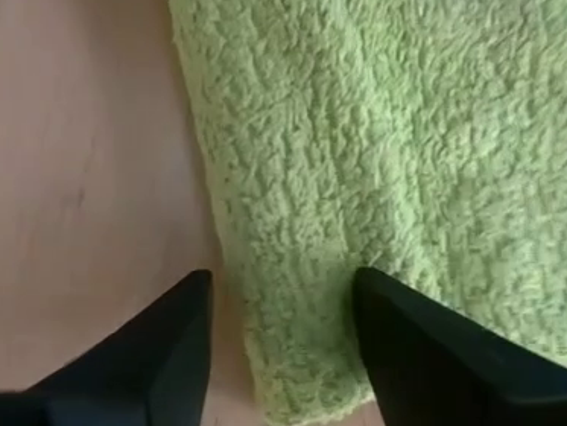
depth of point (69, 195) (cm)	11.4
point (411, 8) range from camera (cm)	13.5
which farther point (245, 111) vs point (490, 245)	point (490, 245)
range to point (356, 393) (cm)	11.3
point (318, 213) camera range (cm)	11.3
3D distance between point (356, 393) and point (490, 245) (cm)	5.3
